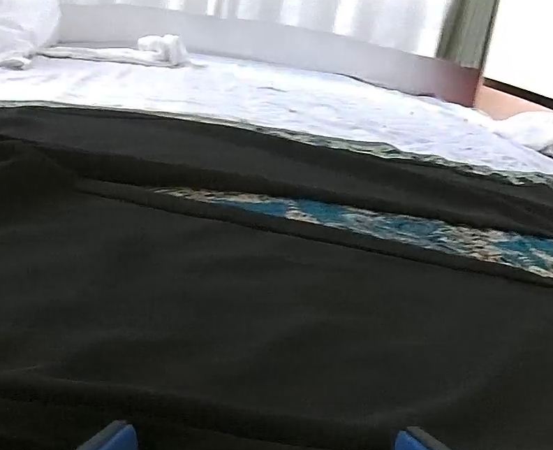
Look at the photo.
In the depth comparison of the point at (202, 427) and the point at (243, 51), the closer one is the point at (202, 427).
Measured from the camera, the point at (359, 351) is 22.2 cm away.
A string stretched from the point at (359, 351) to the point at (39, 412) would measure 13.9 cm.
